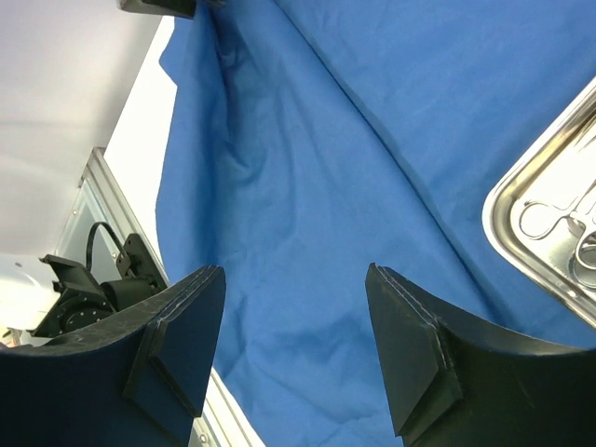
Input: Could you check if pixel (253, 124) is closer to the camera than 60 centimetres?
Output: yes
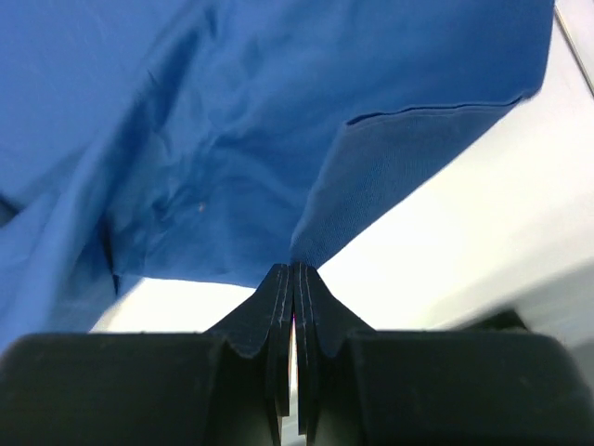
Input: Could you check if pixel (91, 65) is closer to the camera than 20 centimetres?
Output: no
